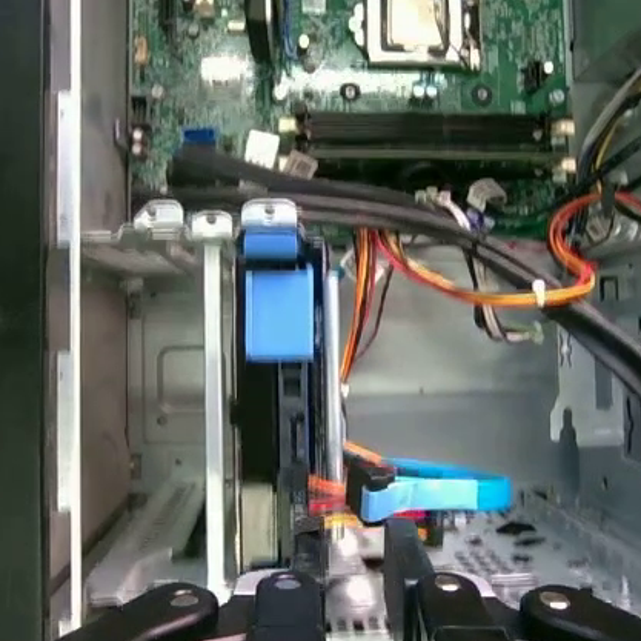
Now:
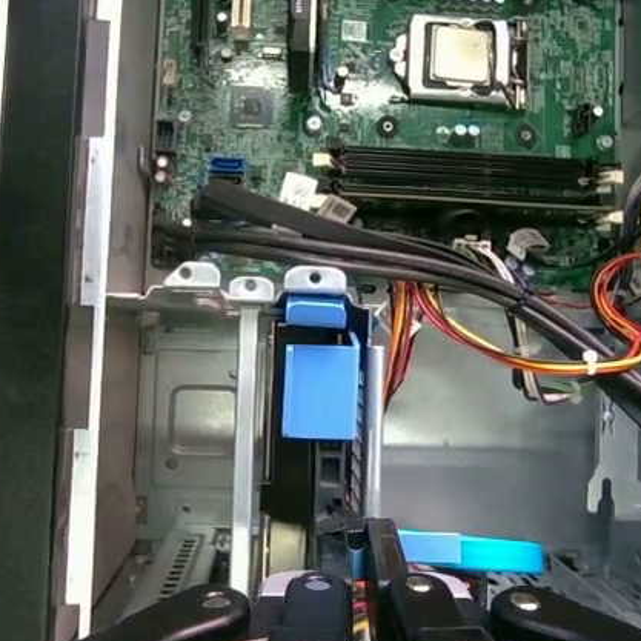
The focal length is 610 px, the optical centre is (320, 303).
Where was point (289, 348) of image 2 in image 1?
[248, 274]
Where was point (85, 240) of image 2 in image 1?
[58, 183]
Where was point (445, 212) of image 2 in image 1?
[405, 168]
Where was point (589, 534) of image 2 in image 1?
[563, 471]
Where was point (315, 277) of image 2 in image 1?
[270, 210]
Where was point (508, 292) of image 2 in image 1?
[463, 234]
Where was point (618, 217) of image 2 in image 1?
[571, 165]
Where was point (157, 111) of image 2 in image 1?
[131, 88]
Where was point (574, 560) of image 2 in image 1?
[548, 495]
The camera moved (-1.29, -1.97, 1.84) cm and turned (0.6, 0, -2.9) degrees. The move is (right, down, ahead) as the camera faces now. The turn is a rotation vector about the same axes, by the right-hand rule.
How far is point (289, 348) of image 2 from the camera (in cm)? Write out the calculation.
In image 1: (248, 274)
Lens distortion: small
Without the rotation = (248, 274) rotated by (-0.6, 0, 2.9) degrees = (249, 277)
Disparity in y = 277 - 348 = -71 px
Pixels from centre = 277 - 303 = -26 px
Depth = (focal length * move down - pixels from centre * move ahead) / disparity = (610 * (-1.97) - (-26) * 1.84) / (-71) = (-1201.7 - (-47.84)) / (-71) = -1153.86 / (-71) = 16.3 cm
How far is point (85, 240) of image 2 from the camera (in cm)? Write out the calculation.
In image 1: (58, 183)
Lens distortion: small
Without the rotation = (58, 183) rotated by (-0.6, 0, 2.9) degrees = (65, 177)
Disparity in y = 177 - 240 = -63 px
Pixels from centre = 177 - 303 = -126 px
Depth = (focal length * move down - pixels from centre * move ahead) / disparity = (610 * (-1.97) - (-126) * 1.84) / (-63) = (-1201.7 - (-231.84)) / (-63) = -969.86 / (-63) = 15.4 cm
